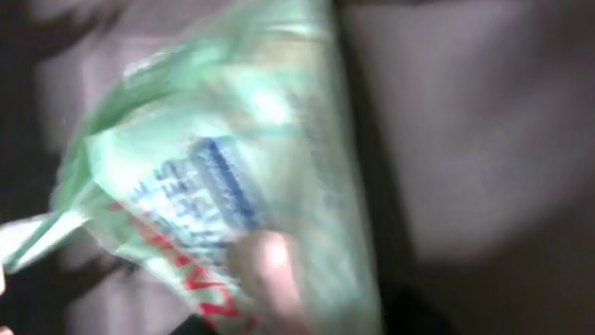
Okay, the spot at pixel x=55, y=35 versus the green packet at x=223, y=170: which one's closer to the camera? the green packet at x=223, y=170
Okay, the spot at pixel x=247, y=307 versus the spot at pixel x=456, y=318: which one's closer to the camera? the spot at pixel x=247, y=307
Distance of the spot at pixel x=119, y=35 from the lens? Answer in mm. about 101mm
